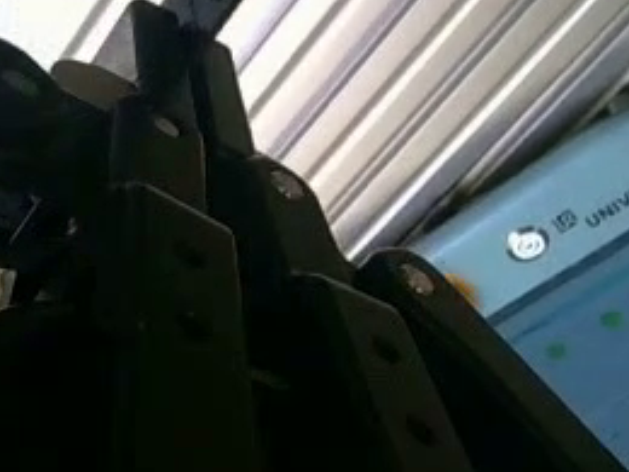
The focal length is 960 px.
Estimate the real-world distance between the surface at (378, 93) and the surface at (180, 458).
=> My estimate is 13.8 in.
Could you work out the distance between the surface at (313, 262) and the surface at (422, 54)?
=> It's about 11.9 in.
The surface at (378, 93) nearer to the lens than the surface at (313, 262)? (Y/N)
=> N
Say the depth of the surface at (422, 54).
=> About 15.7 in from the camera.
What's the range from the camera to the surface at (204, 107)?
=> That's 5.3 in.
Give me the depth of the surface at (180, 458).
=> I'd say 2.7 in.
